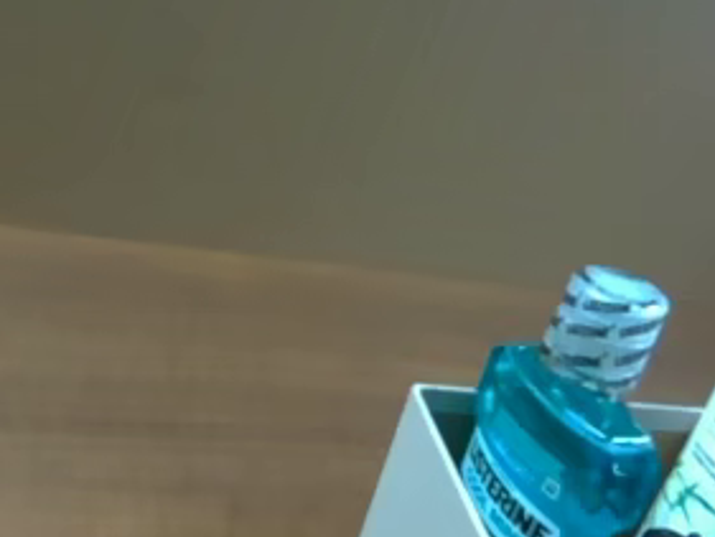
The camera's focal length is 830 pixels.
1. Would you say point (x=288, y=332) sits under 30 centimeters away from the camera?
no
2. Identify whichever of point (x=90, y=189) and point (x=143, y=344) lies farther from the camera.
point (x=90, y=189)
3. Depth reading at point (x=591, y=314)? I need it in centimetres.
27.8
